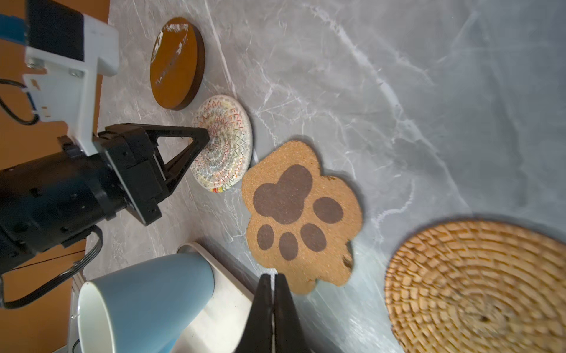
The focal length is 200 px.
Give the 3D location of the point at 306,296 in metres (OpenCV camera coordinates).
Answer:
(0.027, 0.107, 0.180)

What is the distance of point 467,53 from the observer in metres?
0.121

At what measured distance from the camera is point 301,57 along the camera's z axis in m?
0.179

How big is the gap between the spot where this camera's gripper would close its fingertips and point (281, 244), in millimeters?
93

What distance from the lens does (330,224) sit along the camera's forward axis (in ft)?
0.528

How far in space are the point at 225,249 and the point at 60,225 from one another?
0.142m

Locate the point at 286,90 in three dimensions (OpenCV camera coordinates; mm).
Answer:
(10, -71, 187)

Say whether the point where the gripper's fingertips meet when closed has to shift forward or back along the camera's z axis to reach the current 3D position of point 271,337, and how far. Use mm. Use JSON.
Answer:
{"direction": "back", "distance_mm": 33}

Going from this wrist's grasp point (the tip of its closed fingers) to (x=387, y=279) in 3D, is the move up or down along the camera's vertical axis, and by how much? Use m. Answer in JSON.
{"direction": "down", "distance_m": 0.022}

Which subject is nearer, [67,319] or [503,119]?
[503,119]

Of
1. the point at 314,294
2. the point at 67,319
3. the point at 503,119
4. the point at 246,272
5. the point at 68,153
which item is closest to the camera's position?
the point at 503,119

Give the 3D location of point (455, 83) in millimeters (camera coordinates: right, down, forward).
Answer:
(113, -51, 124)

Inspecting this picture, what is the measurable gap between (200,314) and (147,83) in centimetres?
33.4

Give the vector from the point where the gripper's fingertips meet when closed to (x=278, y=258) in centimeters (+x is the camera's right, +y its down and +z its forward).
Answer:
(0.3, 2.8, 9.4)

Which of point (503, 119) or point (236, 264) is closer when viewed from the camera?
point (503, 119)

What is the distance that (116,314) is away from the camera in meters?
0.154

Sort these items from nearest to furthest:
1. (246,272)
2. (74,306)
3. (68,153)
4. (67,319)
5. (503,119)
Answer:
(503,119) → (68,153) → (246,272) → (74,306) → (67,319)

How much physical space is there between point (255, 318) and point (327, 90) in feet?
0.515

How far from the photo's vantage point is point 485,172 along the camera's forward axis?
118 millimetres

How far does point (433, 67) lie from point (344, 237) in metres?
0.126

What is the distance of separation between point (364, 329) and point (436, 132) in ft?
0.480

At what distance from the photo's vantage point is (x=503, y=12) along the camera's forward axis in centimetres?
11.3

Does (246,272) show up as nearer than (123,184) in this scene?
No

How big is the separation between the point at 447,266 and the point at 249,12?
266 mm

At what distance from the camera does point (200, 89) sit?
0.256 m

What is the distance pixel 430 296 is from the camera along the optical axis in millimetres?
129

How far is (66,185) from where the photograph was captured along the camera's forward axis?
13.4 cm
